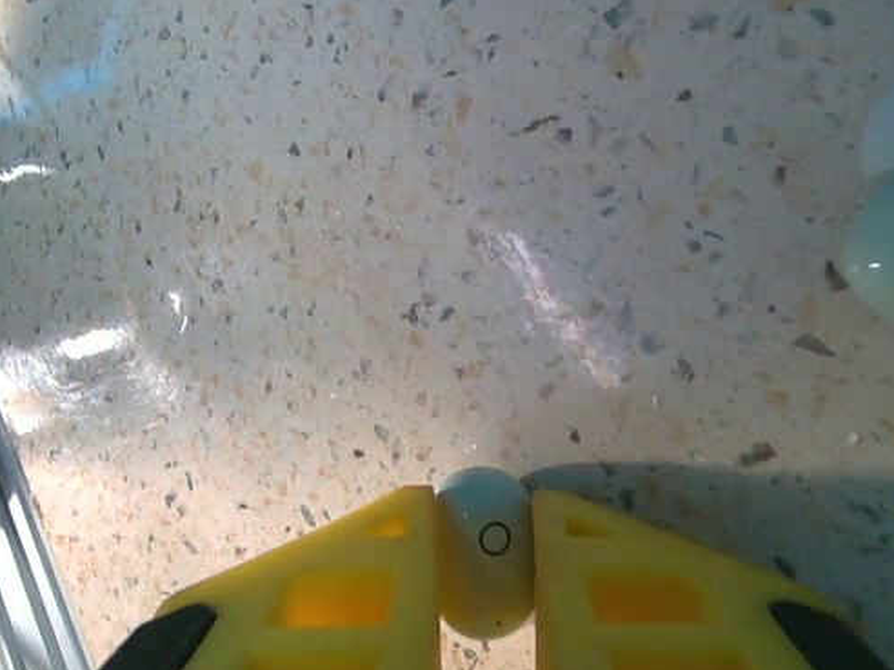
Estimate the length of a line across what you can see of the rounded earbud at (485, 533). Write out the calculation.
Physical size ≈ 2.1 cm
Edge pixels: (484, 467), (489, 637)
Apparent size = √((489 - 484)² + (637 - 467)²) = 170 px
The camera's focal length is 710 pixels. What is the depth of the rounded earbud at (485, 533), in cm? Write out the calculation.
Depth = focal length × physical size / apparent size = 710 × 2.1 / 170 = 8.8 cm
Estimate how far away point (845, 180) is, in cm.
7.2
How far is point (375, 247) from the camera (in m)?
0.113
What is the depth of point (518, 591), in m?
0.092
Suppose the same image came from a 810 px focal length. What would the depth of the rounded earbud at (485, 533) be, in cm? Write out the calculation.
Depth = focal length × physical size / apparent size = 810 × 2.1 / 170 = 10.0 cm
